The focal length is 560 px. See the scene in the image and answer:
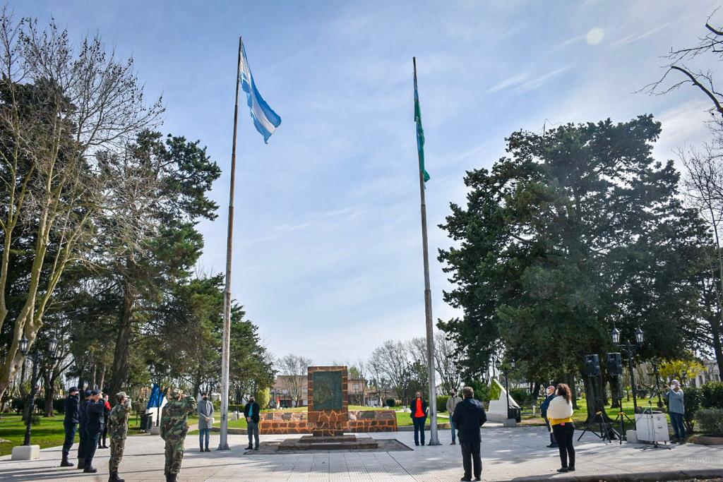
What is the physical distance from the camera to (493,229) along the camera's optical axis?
2969 centimetres

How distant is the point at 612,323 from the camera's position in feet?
84.8

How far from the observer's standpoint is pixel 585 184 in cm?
2673

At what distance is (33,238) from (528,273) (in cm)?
2207

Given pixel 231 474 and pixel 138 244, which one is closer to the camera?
pixel 231 474

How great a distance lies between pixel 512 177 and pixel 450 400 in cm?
1578

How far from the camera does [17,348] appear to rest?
19.9 metres

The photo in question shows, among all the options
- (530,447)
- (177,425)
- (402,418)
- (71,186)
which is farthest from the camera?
(402,418)

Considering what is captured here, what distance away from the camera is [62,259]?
905 inches

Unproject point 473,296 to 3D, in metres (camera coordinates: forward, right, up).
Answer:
(31.20, 6.27, -3.08)

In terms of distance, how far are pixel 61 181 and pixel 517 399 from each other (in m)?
39.7

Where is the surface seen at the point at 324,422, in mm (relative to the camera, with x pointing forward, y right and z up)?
(19625, -1306, -6393)

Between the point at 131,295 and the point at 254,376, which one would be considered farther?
the point at 254,376

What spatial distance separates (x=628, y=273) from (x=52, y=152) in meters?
24.0

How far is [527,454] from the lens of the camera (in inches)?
611

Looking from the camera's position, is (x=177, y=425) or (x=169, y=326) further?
(x=169, y=326)

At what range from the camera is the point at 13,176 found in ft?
64.1

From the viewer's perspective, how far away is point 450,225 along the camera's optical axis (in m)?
33.2

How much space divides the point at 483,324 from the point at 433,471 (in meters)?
19.3

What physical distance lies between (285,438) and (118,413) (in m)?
13.2

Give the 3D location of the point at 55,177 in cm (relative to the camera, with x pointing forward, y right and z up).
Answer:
(2036, -1119, 232)

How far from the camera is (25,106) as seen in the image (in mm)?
19766

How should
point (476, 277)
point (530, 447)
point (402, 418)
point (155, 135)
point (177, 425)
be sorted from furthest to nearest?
point (402, 418), point (476, 277), point (155, 135), point (530, 447), point (177, 425)
